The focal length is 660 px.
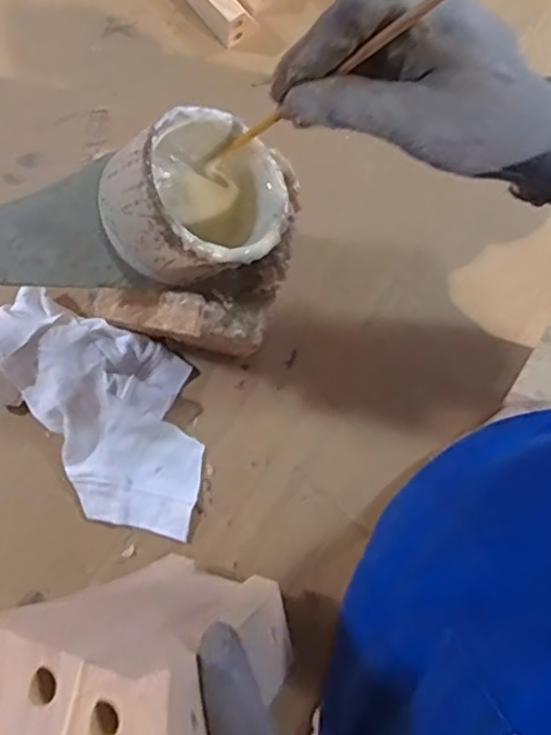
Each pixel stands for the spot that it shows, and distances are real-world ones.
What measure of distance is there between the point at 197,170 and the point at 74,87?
212 millimetres

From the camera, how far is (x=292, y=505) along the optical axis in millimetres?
490

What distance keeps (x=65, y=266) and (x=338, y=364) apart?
0.24 metres

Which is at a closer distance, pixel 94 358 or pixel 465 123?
pixel 465 123

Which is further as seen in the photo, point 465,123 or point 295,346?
point 295,346

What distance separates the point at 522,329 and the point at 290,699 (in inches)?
11.83

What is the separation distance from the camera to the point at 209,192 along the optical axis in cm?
35.7

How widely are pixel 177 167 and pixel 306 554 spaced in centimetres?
27.8

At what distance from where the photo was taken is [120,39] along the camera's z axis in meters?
0.50

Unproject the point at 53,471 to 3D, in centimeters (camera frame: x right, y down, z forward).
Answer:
(-15.7, 7.0, 47.2)

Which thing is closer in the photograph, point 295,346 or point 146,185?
point 146,185

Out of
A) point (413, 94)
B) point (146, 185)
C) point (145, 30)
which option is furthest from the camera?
point (145, 30)

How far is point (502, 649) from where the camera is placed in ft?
0.92

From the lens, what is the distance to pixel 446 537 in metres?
0.38

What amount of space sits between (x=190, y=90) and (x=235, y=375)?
233 millimetres

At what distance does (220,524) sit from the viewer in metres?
0.48

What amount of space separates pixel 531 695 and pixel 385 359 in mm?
271

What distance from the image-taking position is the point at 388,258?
500 mm

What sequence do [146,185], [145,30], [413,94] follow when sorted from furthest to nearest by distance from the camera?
[145,30]
[146,185]
[413,94]

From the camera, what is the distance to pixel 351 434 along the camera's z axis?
1.636ft

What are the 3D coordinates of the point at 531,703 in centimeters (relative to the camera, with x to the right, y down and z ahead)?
(8.3, 10.8, 25.6)

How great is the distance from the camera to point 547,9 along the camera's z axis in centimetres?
53.4

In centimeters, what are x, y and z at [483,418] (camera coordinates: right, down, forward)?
(14.8, 3.1, 51.3)
